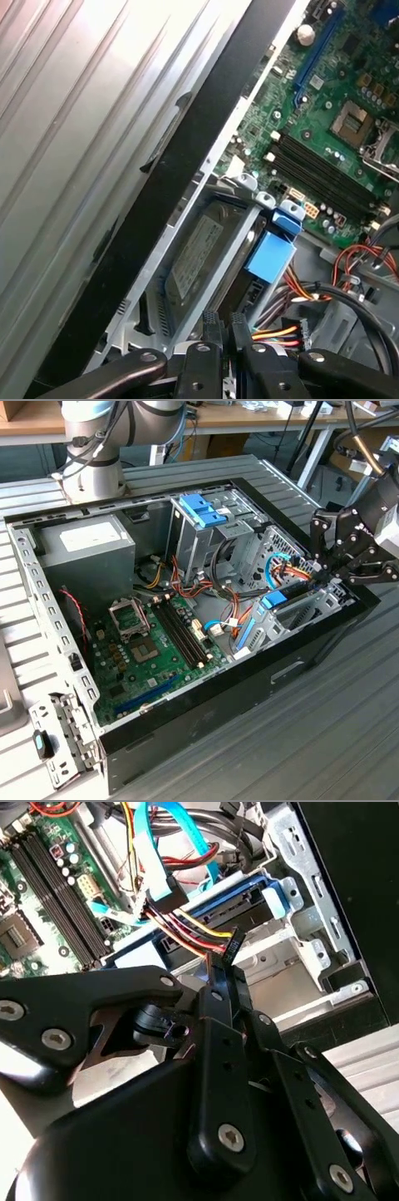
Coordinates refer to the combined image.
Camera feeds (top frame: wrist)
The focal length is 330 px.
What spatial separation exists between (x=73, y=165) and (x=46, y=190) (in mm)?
37

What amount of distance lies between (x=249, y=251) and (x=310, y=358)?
100 mm

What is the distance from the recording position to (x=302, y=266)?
1.241 ft

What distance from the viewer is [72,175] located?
1.074ft

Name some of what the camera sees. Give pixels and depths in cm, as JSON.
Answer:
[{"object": "silver blue-framed disk", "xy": [202, 250], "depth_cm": 26.5}, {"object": "green motherboard", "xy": [338, 100], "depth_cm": 35.2}]

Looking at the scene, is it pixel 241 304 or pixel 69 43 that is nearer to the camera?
pixel 241 304

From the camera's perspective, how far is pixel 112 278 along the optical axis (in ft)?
0.537

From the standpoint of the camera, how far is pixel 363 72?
0.354 m

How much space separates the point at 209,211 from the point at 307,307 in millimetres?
177

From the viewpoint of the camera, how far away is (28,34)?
1.013ft

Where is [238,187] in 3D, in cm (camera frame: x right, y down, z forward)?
(2.4, -0.7, 20.4)

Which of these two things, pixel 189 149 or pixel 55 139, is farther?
pixel 55 139

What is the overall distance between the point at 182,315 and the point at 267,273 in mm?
72

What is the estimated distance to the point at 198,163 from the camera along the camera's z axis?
0.167 metres

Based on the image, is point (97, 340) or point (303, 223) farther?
point (303, 223)

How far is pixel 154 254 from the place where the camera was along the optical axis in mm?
174

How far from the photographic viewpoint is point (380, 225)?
37.5 centimetres

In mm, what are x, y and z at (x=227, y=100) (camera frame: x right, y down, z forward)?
(14, -50, 167)
